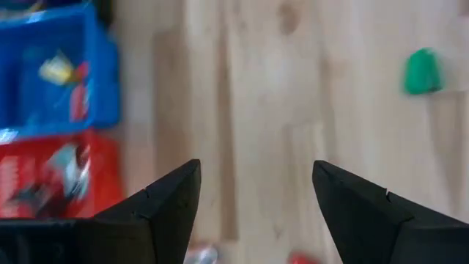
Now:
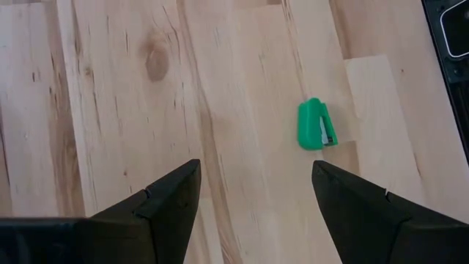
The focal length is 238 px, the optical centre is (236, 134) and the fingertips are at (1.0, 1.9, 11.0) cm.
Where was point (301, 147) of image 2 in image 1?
[405, 93]
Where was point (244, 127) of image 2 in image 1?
[356, 73]
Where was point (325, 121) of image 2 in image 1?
[431, 69]
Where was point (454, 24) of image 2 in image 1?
out of view
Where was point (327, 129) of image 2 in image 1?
[434, 75]
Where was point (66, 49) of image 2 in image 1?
[229, 11]
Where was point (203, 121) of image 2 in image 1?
[322, 70]
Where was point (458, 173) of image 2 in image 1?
out of view
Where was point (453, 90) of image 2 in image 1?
out of view
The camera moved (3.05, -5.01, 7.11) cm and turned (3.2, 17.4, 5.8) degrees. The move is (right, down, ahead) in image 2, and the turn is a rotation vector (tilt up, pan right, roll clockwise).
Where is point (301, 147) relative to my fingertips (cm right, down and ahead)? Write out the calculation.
Same point in image 1: (405, 93)
Lens distortion: small
With the camera's turn undone = (405, 93) rotated by (-3.2, -17.4, -5.8) degrees = (309, 100)
Disparity in y = 100 − 147 = -47 px
Pixels from centre = 100 − 134 = -34 px
Depth = (focal length × move down − pixels from centre × move ahead) / disparity = (238 × (-5.01) − (-34) × 7.11) / (-47) = (-1192.38 − (-241.74)) / (-47) = -950.64 / (-47) = 20.2 cm
Right of the camera = (x − centre x) × depth / focal length = (301 − 236) × 20.2 / 238 = 5.5 cm
Down from the camera = (y − centre y) × depth / focal length = (147 − 134) × 20.2 / 238 = 1.1 cm
Offset = (right, down, depth) − fingertips = (5.5, 1.1, 20.2) − (1.0, 1.9, 11.0) = (4.5, -0.8, 9.2) cm
Between the fingers? no
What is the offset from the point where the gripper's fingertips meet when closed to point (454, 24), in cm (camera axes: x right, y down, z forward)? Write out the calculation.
Same point in image 1: out of view, so can't triangulate
Depth by eye ≈ 22.0 cm
Right of the camera ≈ 20.4 cm
Down from the camera ≈ -10.2 cm
Offset = (right, down, depth) − fingertips = (20.4, -10.2, 22.0) − (1.0, 1.9, 11.0) = (19.4, -12.1, 11.0) cm
Between the fingers? no
